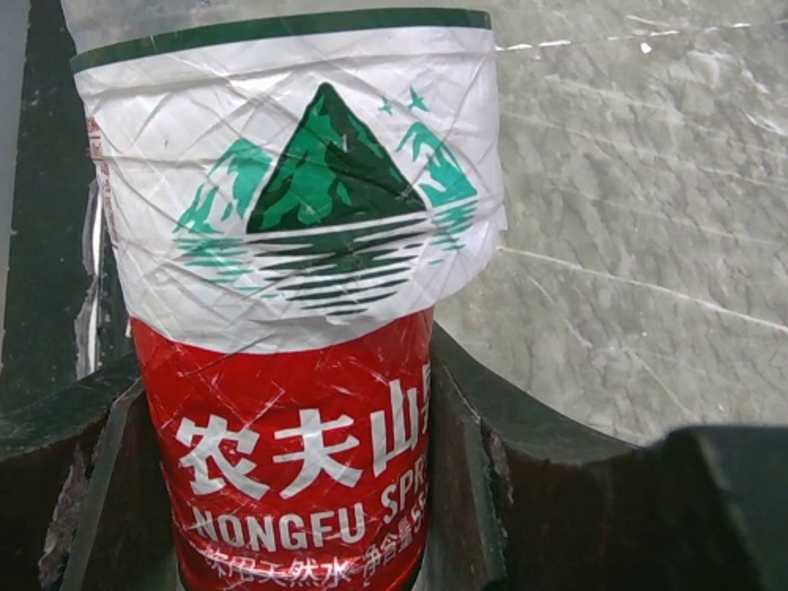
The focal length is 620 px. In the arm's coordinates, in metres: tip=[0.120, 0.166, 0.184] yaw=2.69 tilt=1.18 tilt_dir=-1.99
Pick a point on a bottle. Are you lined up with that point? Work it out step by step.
Bottle: pixel (289, 84)
Going straight down, the gripper lands at: (308, 324)
Error right in the image ≈ 0.009 m, ignoring height (the point only appears left of the landing spot because of the viewpoint)
Error up in the image ≈ 0.011 m
Image right, in the arm's axes = (cos(yaw), sin(yaw)) = (cos(2.69), sin(2.69)) = (-0.900, 0.436)
Image up, in the arm's axes = (-sin(yaw), cos(yaw)) = (-0.436, -0.900)
Move = error right × image right + error up × image up = 0.009 × (-0.900, 0.436) + 0.011 × (-0.436, -0.900) = (-0.013, -0.006) m
Target = tip + move = (0.120, 0.166) + (-0.013, -0.006) = (0.107, 0.160) m
Length of the move = √((-0.013)² + (-0.006)²) = 0.014 m
Lined up (within 0.02 m)? 0.014 < 0.02, so yes
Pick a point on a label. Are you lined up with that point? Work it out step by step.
Label: pixel (298, 167)
Going straight down, the gripper lands at: (308, 324)
Error right in the image ≈ 0.009 m
Error up in the image ≈ 0.003 m
Image right, in the arm's axes = (cos(yaw), sin(yaw)) = (cos(2.69), sin(2.69)) = (-0.900, 0.436)
Image up, in the arm's axes = (-sin(yaw), cos(yaw)) = (-0.436, -0.900)
Move = error right × image right + error up × image up = 0.009 × (-0.900, 0.436) + 0.003 × (-0.436, -0.900) = (-0.009, 0.001) m
Target = tip + move = (0.120, 0.166) + (-0.009, 0.001) = (0.111, 0.167) m
Length of the move = √((-0.009)² + 0.001²) = 0.009 m
Lined up (within 0.02 m)? 0.009 < 0.02, so yes
